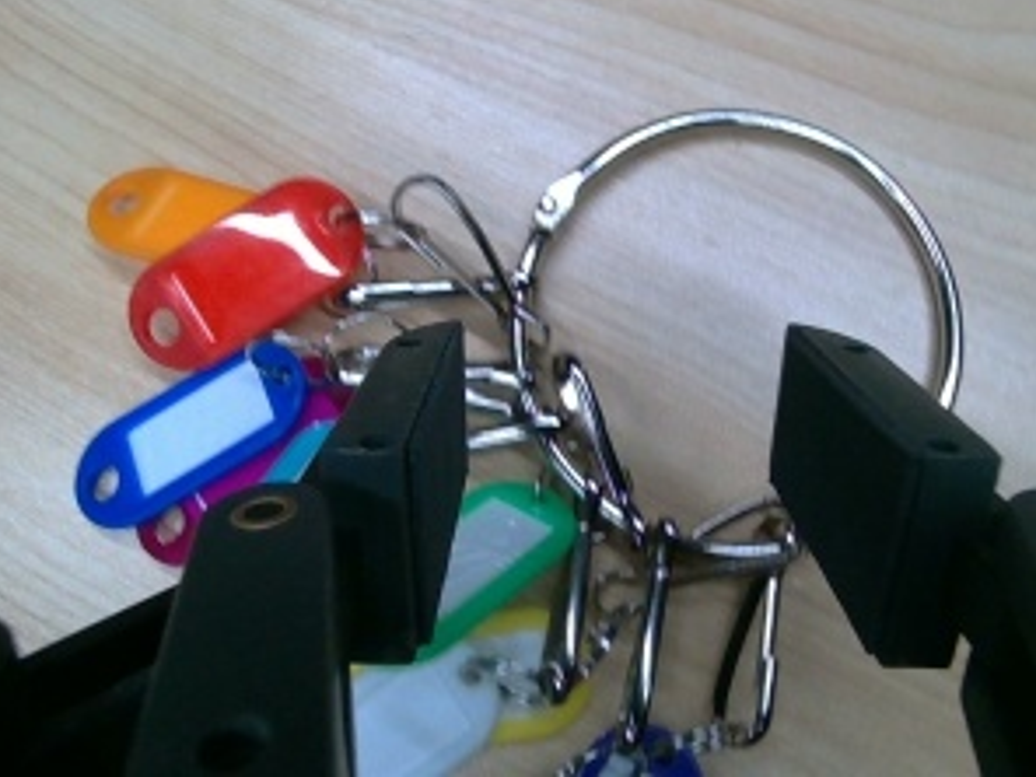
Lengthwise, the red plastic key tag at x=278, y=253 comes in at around 0.048 m.
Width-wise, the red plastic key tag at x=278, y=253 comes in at 0.021 m.
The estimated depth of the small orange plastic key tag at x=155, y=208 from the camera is 0.146 m.
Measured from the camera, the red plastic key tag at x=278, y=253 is 0.136 m away.
